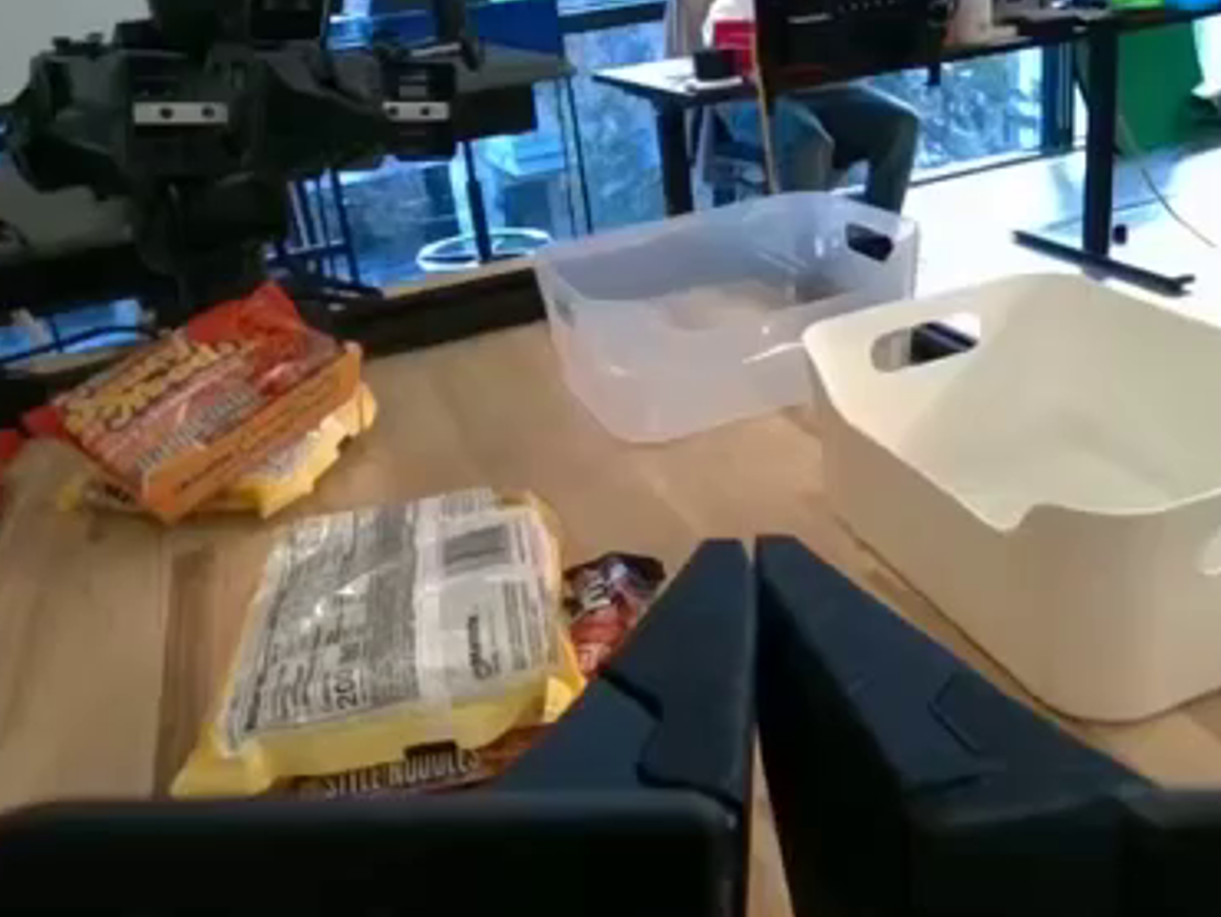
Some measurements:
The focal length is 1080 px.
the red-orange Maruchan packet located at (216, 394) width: 121 mm
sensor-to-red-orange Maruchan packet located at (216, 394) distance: 533 mm
